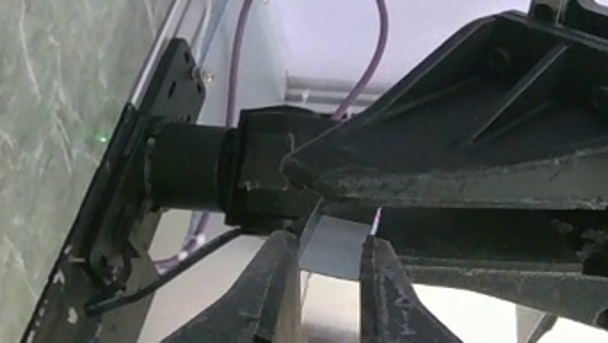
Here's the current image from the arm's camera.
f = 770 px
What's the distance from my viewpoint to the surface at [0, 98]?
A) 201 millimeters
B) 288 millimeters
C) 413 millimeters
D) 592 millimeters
C
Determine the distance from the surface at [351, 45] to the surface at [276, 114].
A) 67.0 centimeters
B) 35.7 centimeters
B
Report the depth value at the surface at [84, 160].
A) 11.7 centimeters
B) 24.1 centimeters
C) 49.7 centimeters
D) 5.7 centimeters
C
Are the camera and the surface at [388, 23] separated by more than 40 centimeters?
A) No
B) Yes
B
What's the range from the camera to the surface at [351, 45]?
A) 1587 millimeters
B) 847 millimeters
B
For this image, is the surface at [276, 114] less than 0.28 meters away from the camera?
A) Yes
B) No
B
